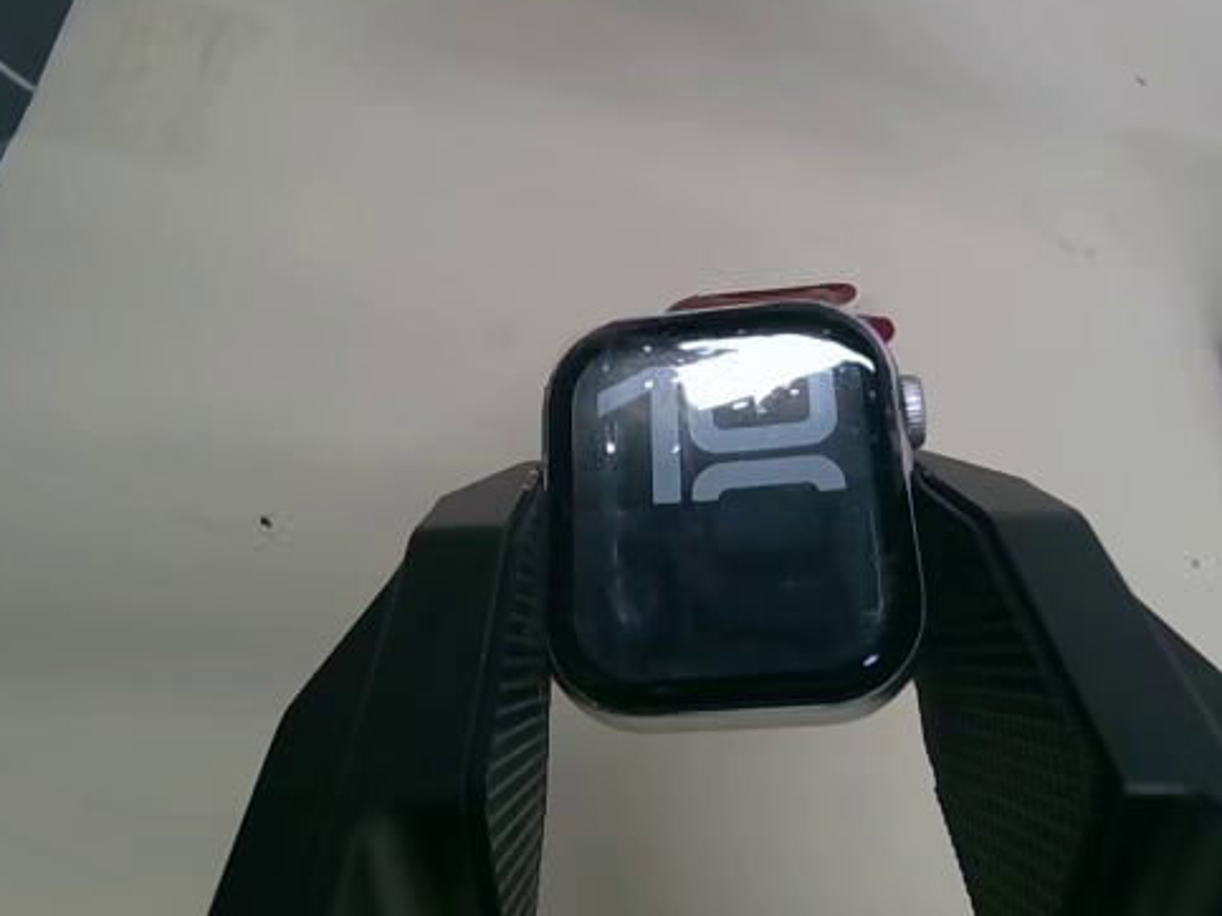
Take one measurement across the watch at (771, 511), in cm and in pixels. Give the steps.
Actual size ≈ 3.2 cm
Opposite edges: (549, 520), (910, 507)
Size in pixels = √((910 - 549)² + (520 - 507)²) = 361 px
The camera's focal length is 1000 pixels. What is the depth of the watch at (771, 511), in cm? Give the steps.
Distance from the camera = focal length · actual size / size in pixels = 1000 · 3.2 / 361 = 8.9 cm
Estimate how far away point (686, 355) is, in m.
0.094
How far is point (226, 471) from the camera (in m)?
0.150
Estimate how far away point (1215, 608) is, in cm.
20.1
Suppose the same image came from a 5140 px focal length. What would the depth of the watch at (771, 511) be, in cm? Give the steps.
Distance from the camera = focal length · actual size / size in pixels = 5140 · 3.2 / 361 = 45.6 cm
